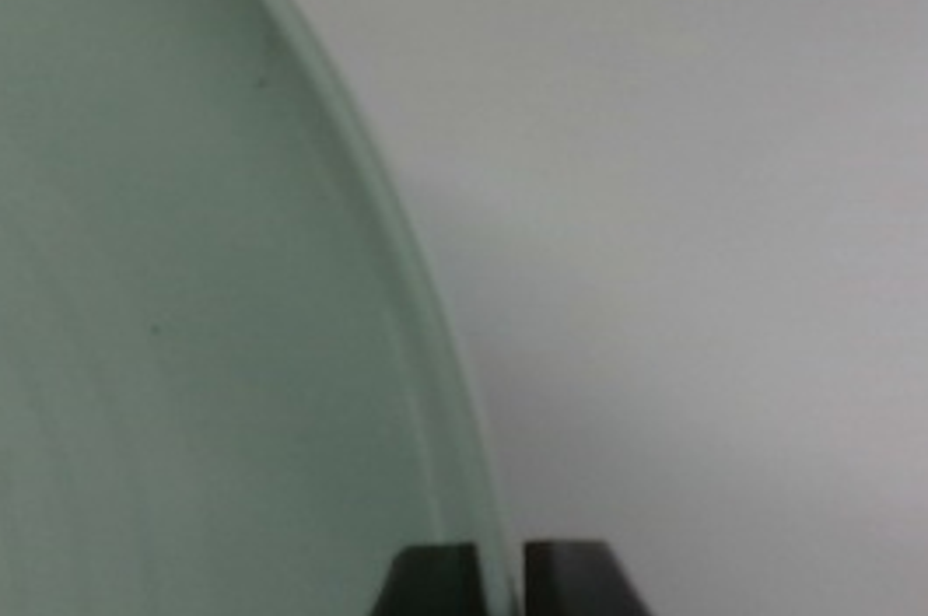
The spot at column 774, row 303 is 0.0 cm above the table.
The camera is 24.1 cm above the table.
